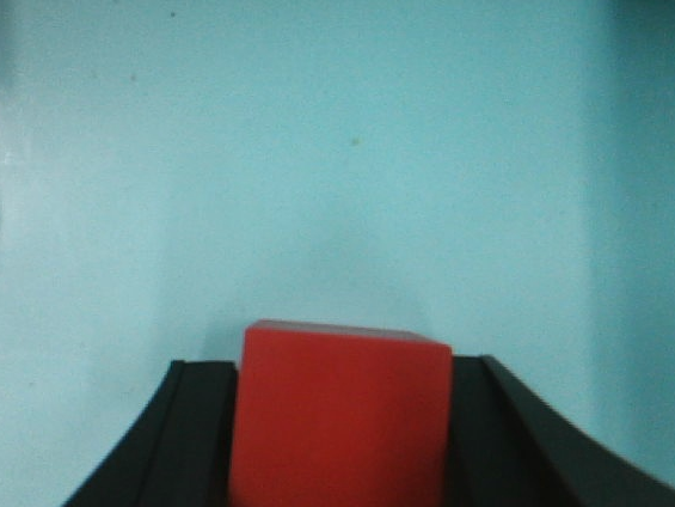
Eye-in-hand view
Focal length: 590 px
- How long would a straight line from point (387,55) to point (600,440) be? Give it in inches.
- approx. 4 inches
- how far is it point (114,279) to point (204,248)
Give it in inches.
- approx. 1 inch
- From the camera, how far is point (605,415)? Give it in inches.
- approx. 6 inches
